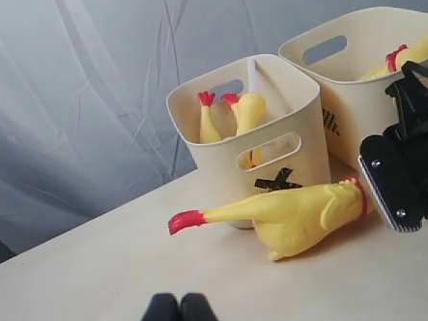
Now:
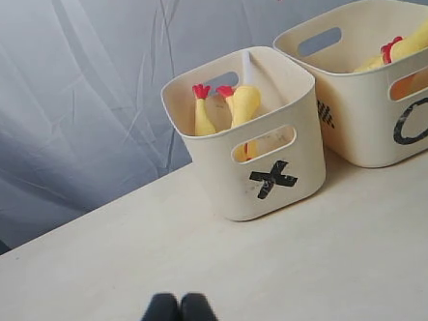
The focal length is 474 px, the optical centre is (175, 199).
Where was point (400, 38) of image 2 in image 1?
[405, 46]
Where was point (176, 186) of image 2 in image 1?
[181, 192]
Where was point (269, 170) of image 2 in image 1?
[273, 178]
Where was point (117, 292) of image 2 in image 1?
[121, 298]
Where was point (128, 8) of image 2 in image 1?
[134, 16]
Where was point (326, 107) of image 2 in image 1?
[331, 115]
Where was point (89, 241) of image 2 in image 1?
[94, 247]
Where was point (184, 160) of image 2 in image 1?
[189, 167]
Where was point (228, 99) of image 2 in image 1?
[233, 106]
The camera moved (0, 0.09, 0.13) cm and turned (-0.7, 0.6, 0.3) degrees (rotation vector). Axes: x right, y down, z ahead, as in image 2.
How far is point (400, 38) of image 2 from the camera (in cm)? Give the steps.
Same point in image 1: (405, 46)
Lens distortion: small
Corrected for the turn = (405, 46) rotated by (0.7, -0.6, -0.3) degrees = (399, 39)
Parallax in x = 399 - 400 = -1 px, too small to triangulate
Depth ≈ 59.3 cm
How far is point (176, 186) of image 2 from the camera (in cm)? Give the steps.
Same point in image 1: (181, 192)
Lens distortion: small
Corrected for the turn = (181, 192) rotated by (0.7, -0.6, -0.3) degrees = (176, 186)
Parallax in x = 176 - 176 = 0 px, too small to triangulate
Depth ≈ 77.7 cm
